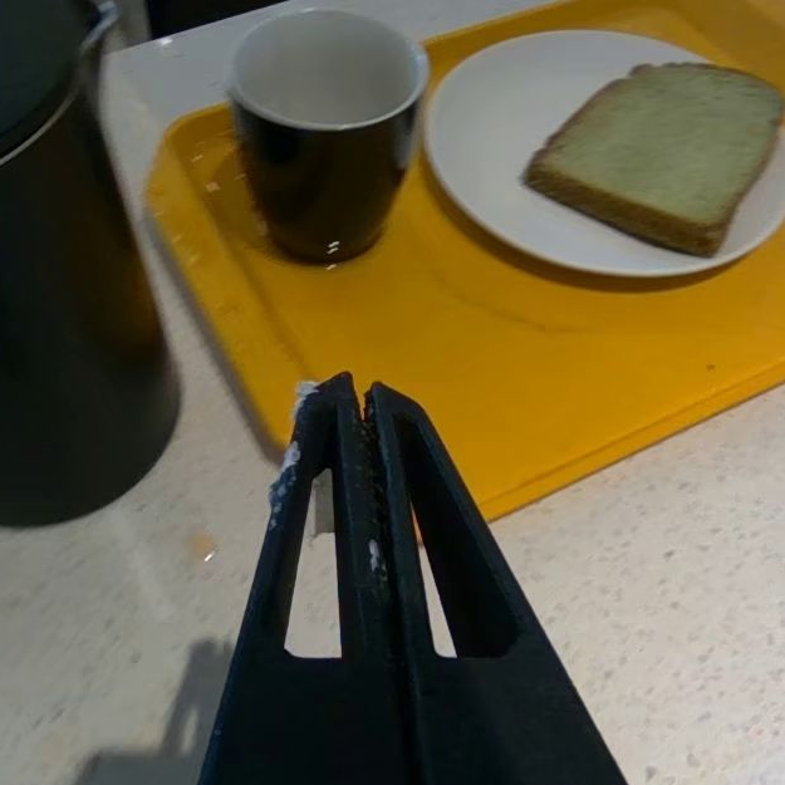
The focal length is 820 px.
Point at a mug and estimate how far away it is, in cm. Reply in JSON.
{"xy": [330, 72], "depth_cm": 37.4}
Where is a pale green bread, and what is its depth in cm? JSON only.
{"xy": [655, 157], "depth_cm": 41.5}
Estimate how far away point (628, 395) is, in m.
0.37
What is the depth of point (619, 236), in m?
0.41
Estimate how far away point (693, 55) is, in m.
0.49
